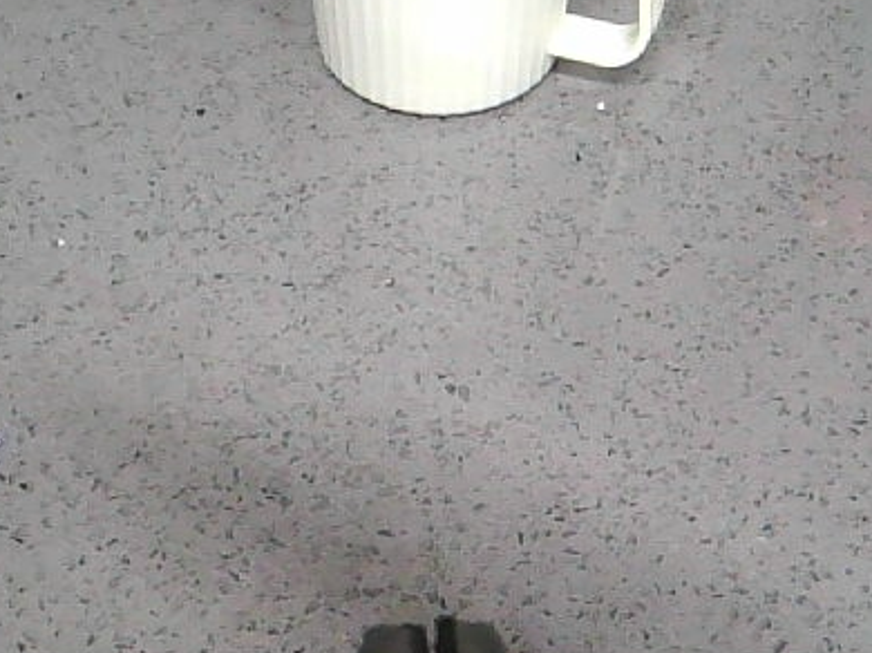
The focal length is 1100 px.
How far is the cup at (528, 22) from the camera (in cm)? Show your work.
Physical size ≈ 9.8 cm
Edges: (316, 22), (656, 22)
Size in the image = 656 − 316 = 340 px
Depth = focal length × physical size ÷ size in the image = 1100 × 9.8 ÷ 340 = 31.7 cm
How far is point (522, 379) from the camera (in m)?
0.268
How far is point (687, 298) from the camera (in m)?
0.285
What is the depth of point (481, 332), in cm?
27.8
